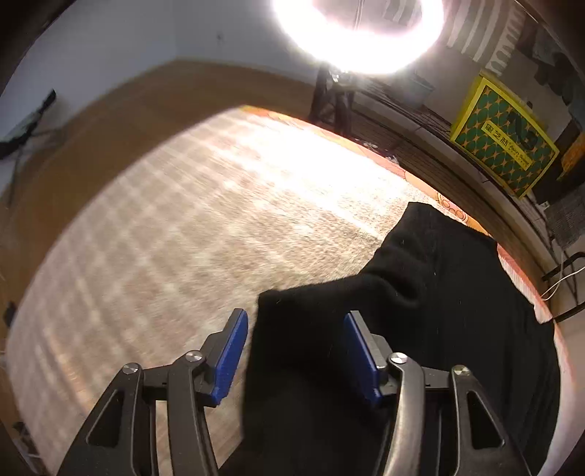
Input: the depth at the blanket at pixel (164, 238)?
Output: From the lens, the blanket at pixel (164, 238) is about 0.194 m away.
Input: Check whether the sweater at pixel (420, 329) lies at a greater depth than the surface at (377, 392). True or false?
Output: true
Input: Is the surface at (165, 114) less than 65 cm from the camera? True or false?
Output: false
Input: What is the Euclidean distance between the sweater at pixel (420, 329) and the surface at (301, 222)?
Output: As the crow flies, the sweater at pixel (420, 329) to the surface at (301, 222) is 0.143 m.
